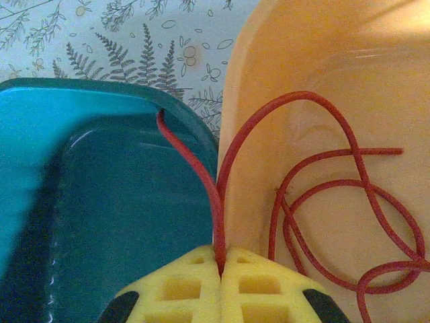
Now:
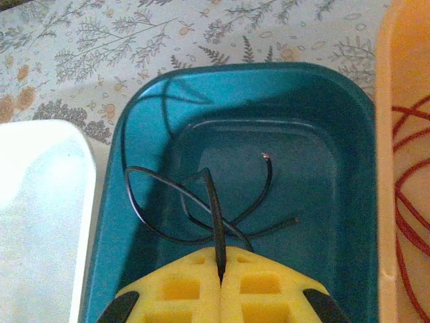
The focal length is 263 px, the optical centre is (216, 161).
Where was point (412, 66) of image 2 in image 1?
[323, 85]
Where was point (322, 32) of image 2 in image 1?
[230, 26]
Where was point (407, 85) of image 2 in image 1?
[315, 110]
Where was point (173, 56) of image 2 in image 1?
[68, 43]
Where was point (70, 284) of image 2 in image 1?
out of view
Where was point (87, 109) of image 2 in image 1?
out of view
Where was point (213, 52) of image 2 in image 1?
[110, 43]
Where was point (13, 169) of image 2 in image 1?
out of view
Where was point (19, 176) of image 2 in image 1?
out of view
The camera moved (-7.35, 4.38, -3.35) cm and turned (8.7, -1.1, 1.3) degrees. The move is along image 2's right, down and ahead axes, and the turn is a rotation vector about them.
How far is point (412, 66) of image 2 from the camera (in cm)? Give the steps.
In image 1: (323, 85)
Lens distortion: small
Corrected for the turn = (323, 85) rotated by (-8.7, 1.1, -1.3) degrees = (324, 124)
Shift in x = 324 − 412 = -88 px
Pixels from centre = 324 − 216 = 108 px
Depth = (focal length × move right − pixels from centre × move ahead) ÷ shift = (263 × (-7.35) − 108 × (-3.35)) ÷ (-88) = (-1933.05 − (-361.8)) ÷ (-88) = -1571.25 ÷ (-88) = 17.9 cm
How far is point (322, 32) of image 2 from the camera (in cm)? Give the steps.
In image 1: (230, 26)
Lens distortion: small
Corrected for the turn = (230, 26) rotated by (-8.7, 1.1, -1.3) degrees = (232, 73)
Shift in x = 232 − 322 = -90 px
Pixels from centre = 232 − 216 = 16 px
Depth = (focal length × move right − pixels from centre × move ahead) ÷ shift = (263 × (-7.35) − 16 × (-3.35)) ÷ (-90) = (-1933.05 − (-53.6)) ÷ (-90) = -1879.45 ÷ (-90) = 20.9 cm
